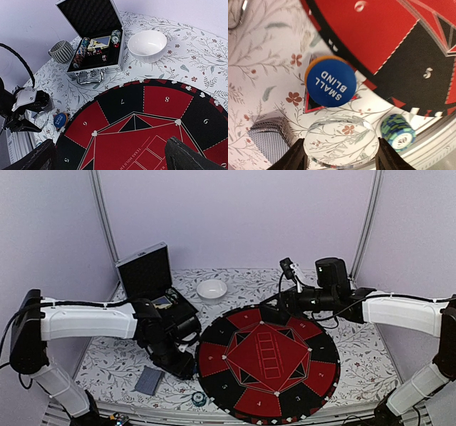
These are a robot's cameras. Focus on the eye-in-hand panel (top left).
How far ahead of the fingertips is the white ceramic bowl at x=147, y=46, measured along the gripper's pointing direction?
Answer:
About 337mm
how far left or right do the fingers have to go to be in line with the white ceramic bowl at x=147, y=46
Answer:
Right 121mm
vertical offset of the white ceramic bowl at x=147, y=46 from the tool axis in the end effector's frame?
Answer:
Up 19mm
